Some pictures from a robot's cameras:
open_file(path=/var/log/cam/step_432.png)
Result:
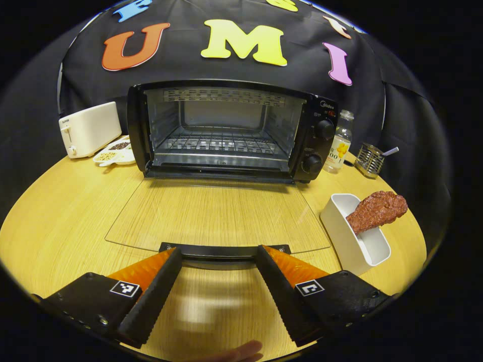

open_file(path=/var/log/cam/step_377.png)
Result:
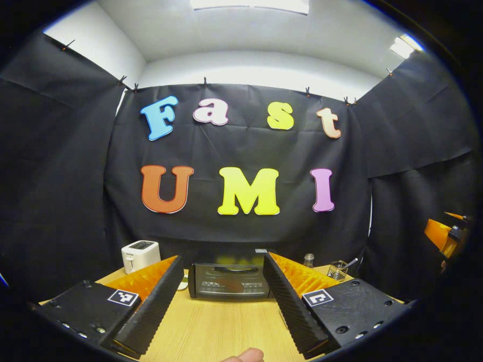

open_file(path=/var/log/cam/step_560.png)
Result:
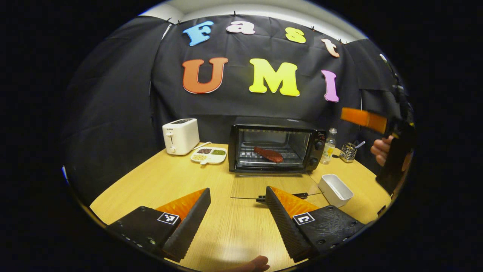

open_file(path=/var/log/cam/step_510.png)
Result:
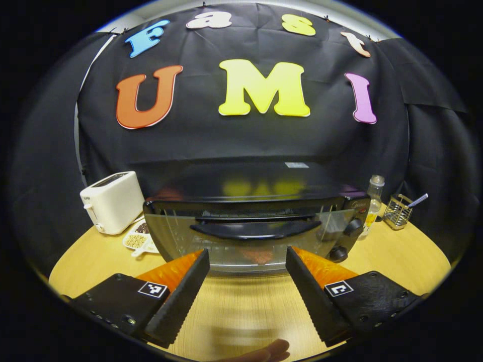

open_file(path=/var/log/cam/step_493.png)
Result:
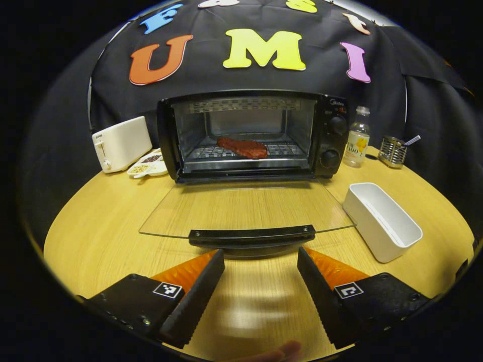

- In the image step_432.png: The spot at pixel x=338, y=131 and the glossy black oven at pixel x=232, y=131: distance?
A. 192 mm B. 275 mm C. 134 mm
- B.
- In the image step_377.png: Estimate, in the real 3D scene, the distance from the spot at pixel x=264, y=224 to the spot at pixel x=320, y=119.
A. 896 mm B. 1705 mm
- A.
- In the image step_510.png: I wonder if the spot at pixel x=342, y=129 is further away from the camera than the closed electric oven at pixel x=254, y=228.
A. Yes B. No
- A.
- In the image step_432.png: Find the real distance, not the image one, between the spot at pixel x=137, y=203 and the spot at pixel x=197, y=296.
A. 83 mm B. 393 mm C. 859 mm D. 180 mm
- D.
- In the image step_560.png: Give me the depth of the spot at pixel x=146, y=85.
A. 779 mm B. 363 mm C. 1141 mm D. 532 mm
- D.
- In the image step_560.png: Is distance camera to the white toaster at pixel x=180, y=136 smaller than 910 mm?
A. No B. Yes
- B.
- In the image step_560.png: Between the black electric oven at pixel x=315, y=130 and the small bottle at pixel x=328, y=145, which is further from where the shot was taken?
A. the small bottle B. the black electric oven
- A.
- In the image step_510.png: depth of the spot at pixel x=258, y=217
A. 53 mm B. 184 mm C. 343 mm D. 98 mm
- B.
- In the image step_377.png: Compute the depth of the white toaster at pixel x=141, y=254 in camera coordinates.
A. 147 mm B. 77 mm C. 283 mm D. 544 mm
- D.
